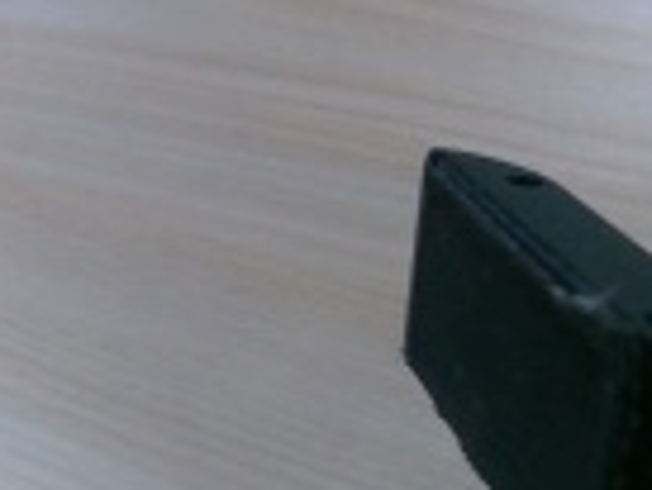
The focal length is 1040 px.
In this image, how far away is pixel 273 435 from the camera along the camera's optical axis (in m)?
0.161

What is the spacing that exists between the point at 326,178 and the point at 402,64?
32mm

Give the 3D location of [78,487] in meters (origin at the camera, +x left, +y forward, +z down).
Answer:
(0.037, 0.153, 0.036)

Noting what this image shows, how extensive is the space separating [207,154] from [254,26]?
0.036 metres

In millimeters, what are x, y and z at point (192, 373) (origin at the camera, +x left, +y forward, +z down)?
(21, 166, 20)

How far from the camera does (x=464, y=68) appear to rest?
207mm

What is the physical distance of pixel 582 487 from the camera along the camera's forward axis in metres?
0.080

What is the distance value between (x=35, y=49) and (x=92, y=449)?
91 millimetres

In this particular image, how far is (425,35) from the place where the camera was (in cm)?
21.2

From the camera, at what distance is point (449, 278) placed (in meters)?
0.098

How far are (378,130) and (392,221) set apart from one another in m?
0.021

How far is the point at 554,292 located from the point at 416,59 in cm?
13.3

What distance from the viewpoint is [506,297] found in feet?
0.290

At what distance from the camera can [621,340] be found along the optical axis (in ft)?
0.246

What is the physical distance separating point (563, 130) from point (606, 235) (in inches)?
4.45

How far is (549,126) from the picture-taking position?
0.652 feet

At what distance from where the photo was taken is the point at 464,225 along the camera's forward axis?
0.095 meters

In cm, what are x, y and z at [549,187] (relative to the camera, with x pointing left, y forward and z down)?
(-1.9, 9.7, -0.5)
